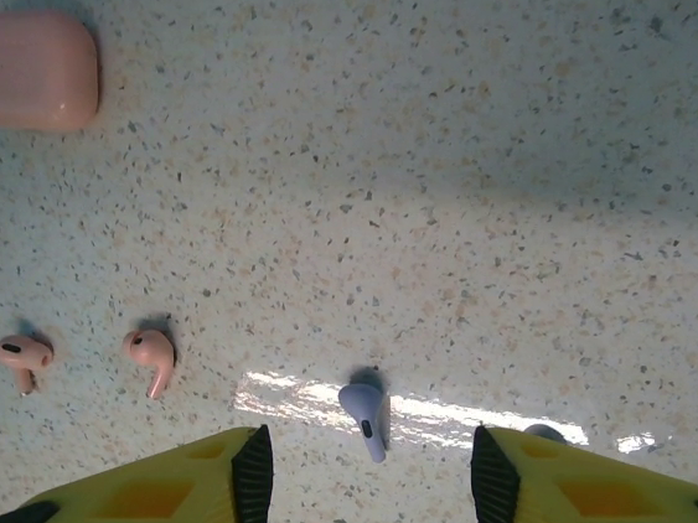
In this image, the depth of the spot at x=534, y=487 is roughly 6.4 cm.
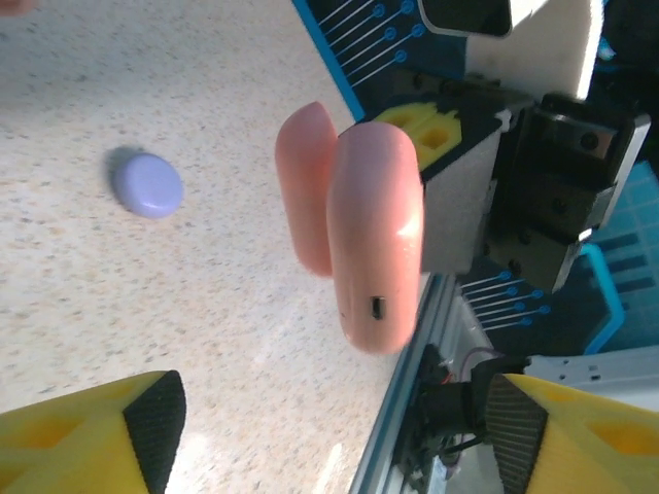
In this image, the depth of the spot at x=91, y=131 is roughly 28.3 cm.
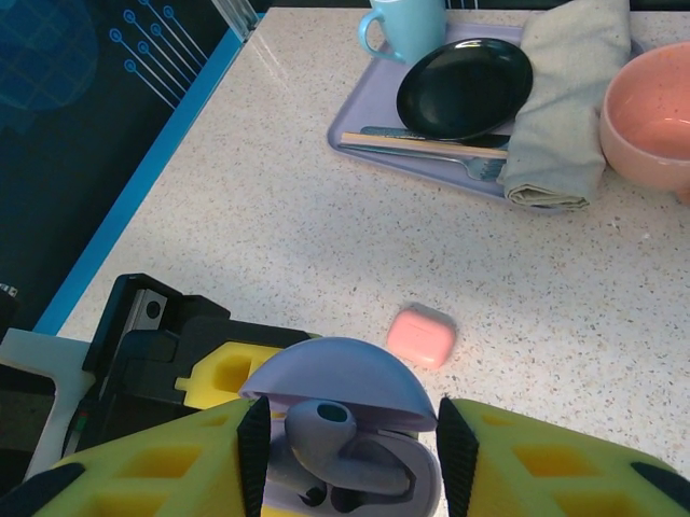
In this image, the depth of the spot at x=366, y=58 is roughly 58.6 cm.
